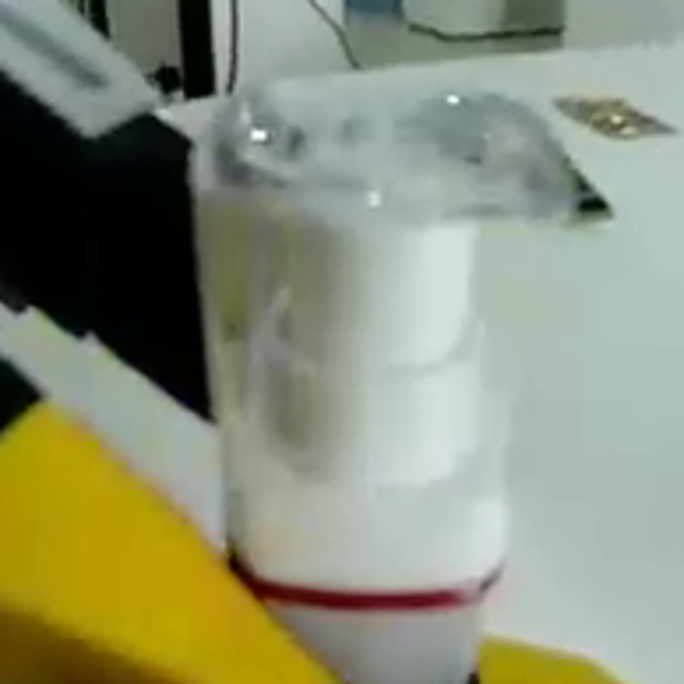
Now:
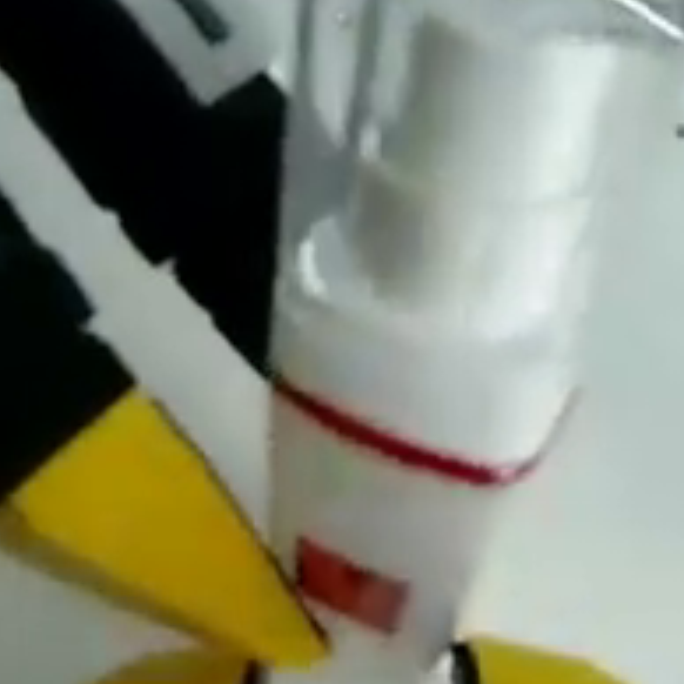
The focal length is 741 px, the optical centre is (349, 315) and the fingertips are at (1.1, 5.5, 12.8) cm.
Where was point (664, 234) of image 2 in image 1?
[598, 314]
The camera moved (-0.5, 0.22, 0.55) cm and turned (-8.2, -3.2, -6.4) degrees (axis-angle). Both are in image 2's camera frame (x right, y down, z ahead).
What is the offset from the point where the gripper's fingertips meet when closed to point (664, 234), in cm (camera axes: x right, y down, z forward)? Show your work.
In image 1: (598, 314)
Lens distortion: too large to triangulate
Estimated depth: about 23.9 cm
Right of the camera: about 10.9 cm
Down from the camera: about -2.8 cm
Offset = (right, down, depth) - fingertips = (10.9, -2.8, 23.9) - (1.1, 5.5, 12.8) = (9.8, -8.3, 11.1) cm
Between the fingers? no
